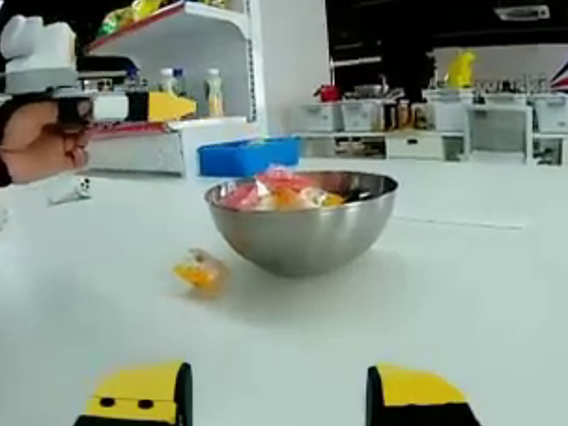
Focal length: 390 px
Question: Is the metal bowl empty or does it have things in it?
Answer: It has things in it

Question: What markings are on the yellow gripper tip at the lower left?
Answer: Two dark oval spots

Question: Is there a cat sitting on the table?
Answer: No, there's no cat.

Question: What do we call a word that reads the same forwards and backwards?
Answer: A word that reads the same in both directions is called a palindrome.

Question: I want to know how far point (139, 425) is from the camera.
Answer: around 6.9 centimetres

